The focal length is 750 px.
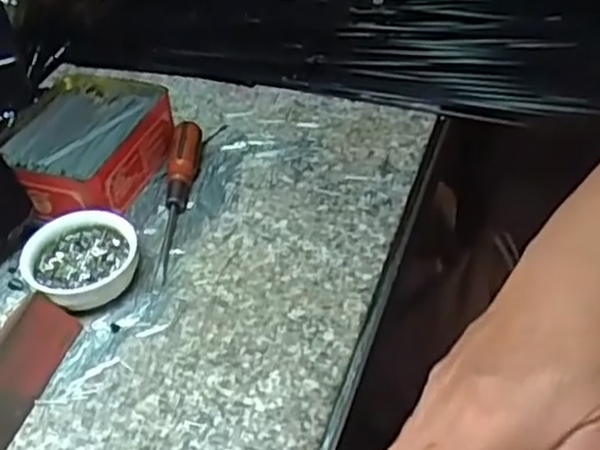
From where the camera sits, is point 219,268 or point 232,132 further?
point 232,132

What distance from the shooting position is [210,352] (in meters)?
0.430

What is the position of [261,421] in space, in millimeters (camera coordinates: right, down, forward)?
(-21, 102, 395)

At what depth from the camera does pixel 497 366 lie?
29.1 cm

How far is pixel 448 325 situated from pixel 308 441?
61.1cm

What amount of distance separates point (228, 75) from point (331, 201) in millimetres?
209

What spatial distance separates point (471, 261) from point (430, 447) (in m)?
0.733

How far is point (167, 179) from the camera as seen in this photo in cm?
54.1

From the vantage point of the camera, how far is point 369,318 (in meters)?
0.450

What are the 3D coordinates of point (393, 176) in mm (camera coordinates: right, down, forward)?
(64, -34, 542)

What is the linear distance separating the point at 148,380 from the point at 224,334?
5.2 centimetres

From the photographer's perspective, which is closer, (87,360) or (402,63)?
(87,360)

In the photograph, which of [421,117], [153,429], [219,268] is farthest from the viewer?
[421,117]

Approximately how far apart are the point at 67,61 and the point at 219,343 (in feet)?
1.281

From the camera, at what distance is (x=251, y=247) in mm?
493

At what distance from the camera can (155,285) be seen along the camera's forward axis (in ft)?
1.542

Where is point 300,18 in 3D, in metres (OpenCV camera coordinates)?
(0.000, -0.182, 0.665)

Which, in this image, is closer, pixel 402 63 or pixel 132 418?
pixel 132 418

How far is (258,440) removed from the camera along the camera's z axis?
0.386m

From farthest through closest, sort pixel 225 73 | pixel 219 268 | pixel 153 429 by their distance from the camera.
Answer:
pixel 225 73 > pixel 219 268 > pixel 153 429

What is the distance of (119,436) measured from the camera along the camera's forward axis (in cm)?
38.9

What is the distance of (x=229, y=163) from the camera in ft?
1.848

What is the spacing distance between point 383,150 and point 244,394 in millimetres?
231
